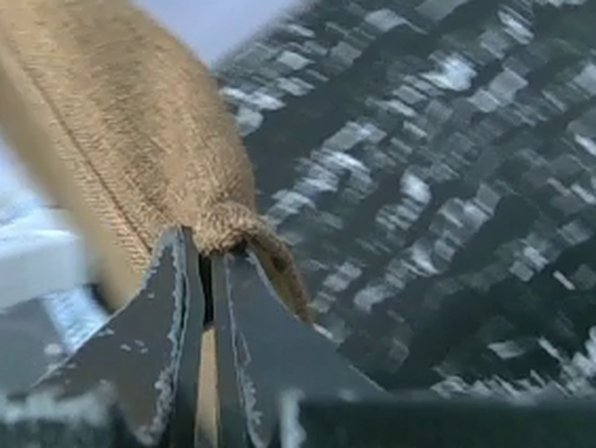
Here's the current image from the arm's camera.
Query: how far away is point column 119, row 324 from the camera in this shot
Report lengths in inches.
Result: 3.8 in
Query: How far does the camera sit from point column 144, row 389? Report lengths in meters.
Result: 0.078 m
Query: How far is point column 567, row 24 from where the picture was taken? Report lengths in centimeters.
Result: 81.0 cm
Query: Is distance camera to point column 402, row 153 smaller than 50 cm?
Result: No
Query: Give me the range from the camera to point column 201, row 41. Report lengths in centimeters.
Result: 102.2 cm
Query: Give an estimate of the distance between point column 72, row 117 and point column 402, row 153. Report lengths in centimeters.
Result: 62.6 cm
